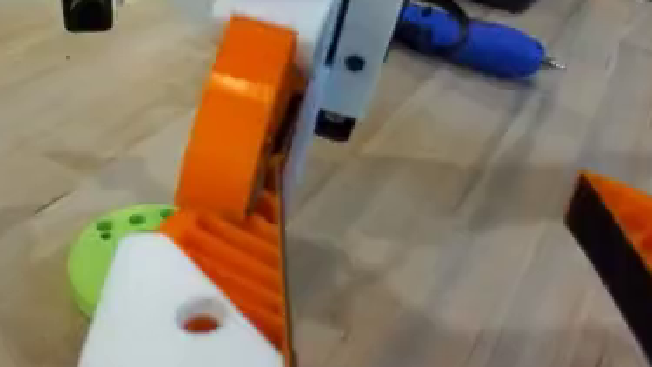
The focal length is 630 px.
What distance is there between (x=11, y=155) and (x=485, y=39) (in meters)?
0.430

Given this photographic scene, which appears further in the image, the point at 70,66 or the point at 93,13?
the point at 70,66

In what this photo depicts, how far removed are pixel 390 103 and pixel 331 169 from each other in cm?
11.9

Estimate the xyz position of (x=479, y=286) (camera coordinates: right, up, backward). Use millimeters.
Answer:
(94, -63, -404)

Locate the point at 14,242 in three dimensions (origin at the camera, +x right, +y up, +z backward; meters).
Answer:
(-0.191, -0.036, -0.378)

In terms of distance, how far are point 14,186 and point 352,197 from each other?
233 mm

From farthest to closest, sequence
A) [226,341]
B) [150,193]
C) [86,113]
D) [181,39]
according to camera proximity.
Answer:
[181,39] > [86,113] > [150,193] > [226,341]

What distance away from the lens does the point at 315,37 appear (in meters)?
0.179

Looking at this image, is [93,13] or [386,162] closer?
[93,13]

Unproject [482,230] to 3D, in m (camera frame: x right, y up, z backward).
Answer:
(0.107, -0.032, -0.446)

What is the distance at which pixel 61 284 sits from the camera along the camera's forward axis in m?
0.358

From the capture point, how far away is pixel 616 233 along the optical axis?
14.7 centimetres

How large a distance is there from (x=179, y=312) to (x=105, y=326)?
0.042 ft

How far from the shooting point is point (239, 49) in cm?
15.8

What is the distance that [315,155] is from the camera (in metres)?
0.487

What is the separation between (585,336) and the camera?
1.263 ft

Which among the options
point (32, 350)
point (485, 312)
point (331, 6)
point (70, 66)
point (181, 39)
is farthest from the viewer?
point (181, 39)

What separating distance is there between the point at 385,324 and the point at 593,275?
151 millimetres

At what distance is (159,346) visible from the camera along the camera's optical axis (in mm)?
104

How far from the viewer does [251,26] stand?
16.9cm

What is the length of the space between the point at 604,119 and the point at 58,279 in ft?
1.583

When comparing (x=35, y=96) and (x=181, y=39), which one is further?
(x=181, y=39)

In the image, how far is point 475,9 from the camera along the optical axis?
759 mm
